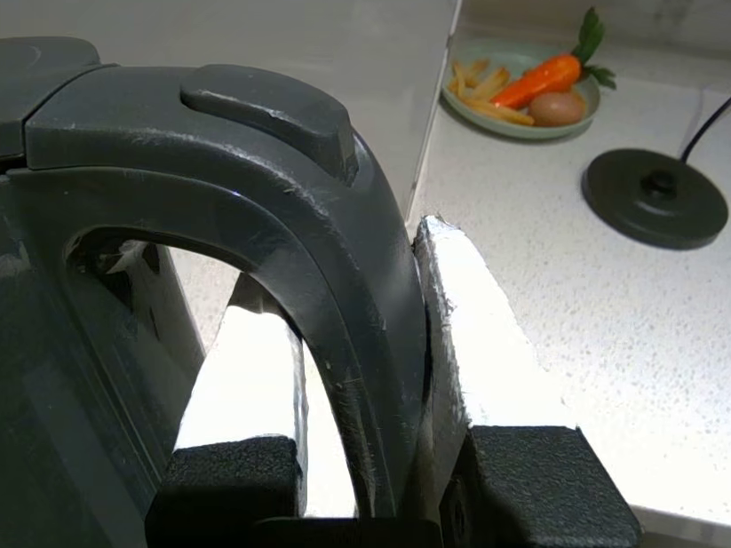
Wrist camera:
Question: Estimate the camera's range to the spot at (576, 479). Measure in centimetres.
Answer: Approx. 6.9 cm.

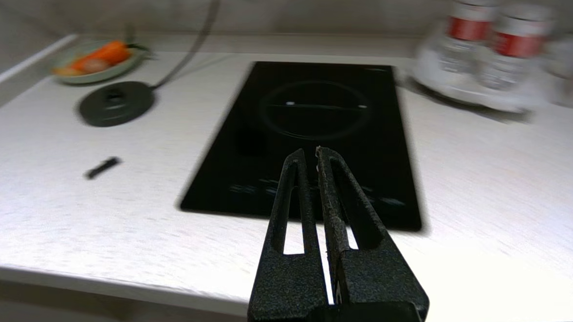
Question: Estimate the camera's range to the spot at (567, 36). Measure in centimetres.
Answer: Approx. 63.4 cm.

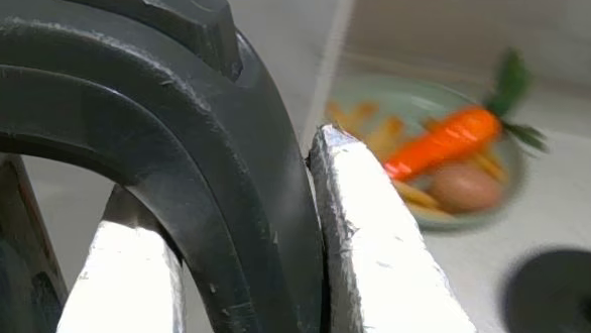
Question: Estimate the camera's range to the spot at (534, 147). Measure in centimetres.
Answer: Approx. 69.1 cm.

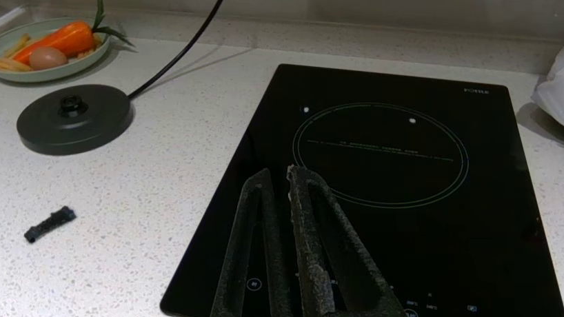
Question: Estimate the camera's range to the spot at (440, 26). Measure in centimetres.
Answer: Approx. 66.0 cm.

